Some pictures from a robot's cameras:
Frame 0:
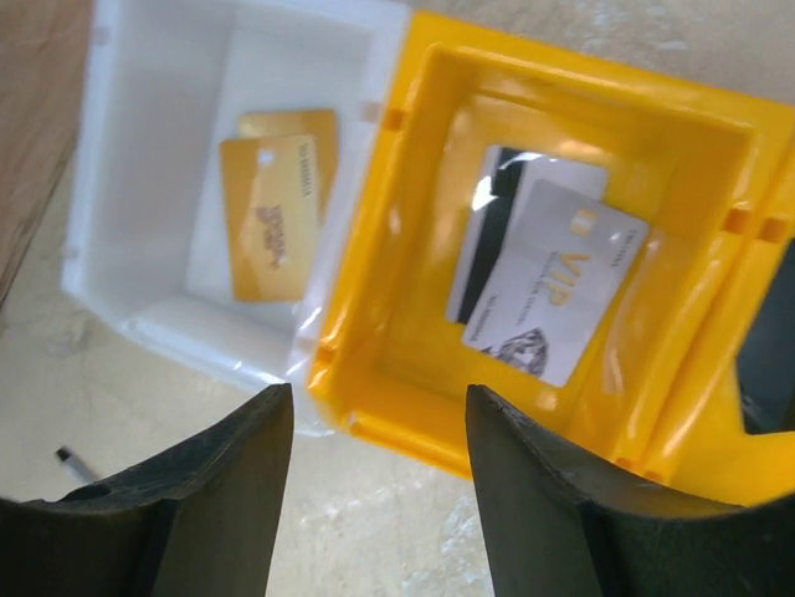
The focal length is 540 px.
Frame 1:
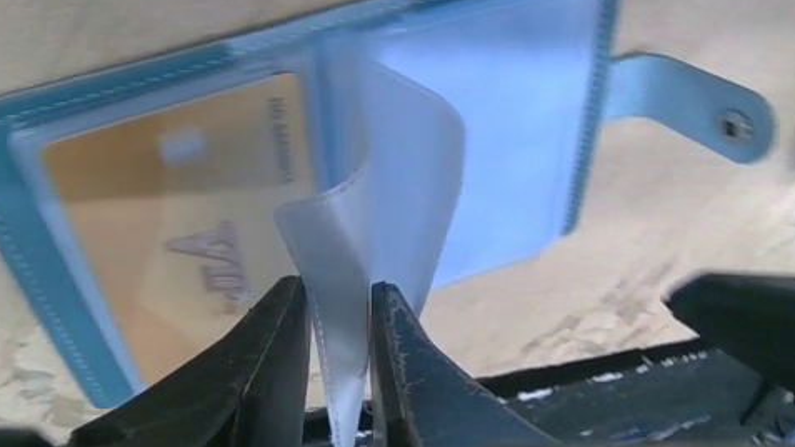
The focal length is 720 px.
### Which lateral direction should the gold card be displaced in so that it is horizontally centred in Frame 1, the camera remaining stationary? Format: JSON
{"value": "right"}

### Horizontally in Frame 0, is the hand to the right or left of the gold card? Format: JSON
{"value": "right"}

